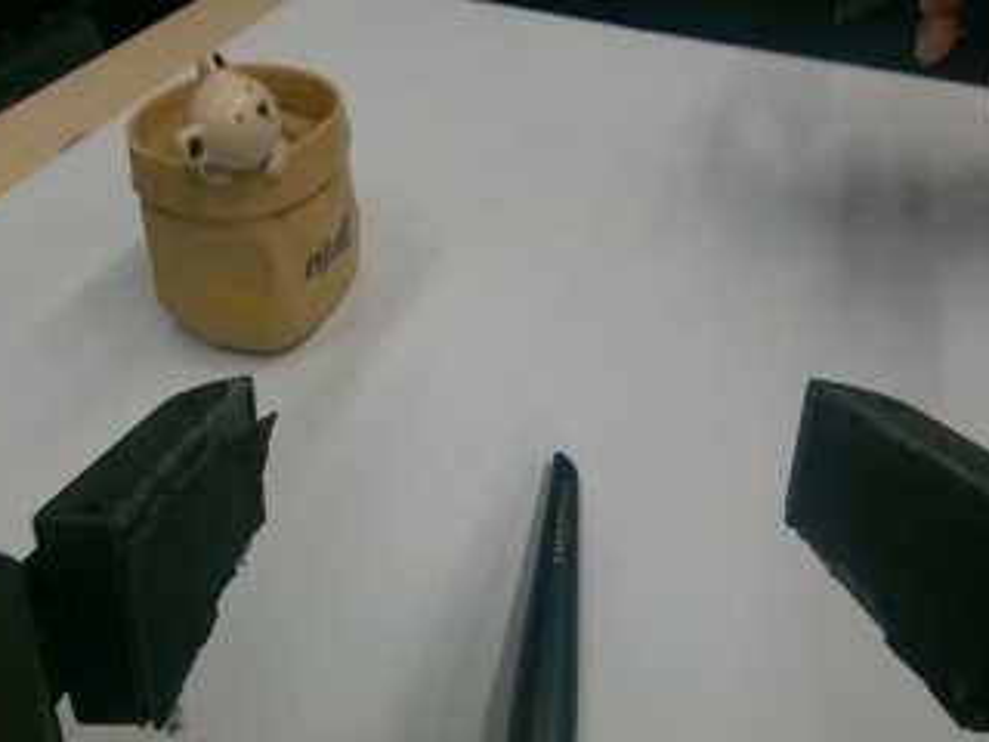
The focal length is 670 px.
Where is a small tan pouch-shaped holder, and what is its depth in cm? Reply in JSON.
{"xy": [251, 239], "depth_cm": 22.1}
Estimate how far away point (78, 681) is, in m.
0.063
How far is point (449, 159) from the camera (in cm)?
35.6
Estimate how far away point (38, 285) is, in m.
0.278
